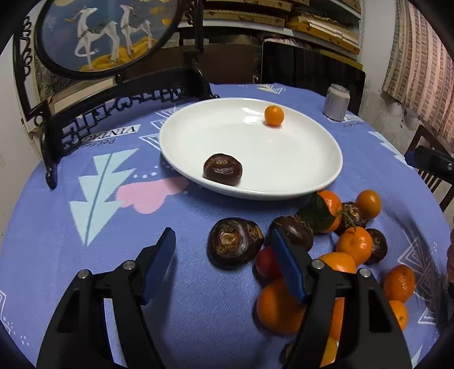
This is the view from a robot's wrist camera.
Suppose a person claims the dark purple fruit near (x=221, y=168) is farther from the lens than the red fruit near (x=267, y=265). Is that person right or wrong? right
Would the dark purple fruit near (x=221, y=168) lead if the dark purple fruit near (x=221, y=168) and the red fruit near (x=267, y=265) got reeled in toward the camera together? no
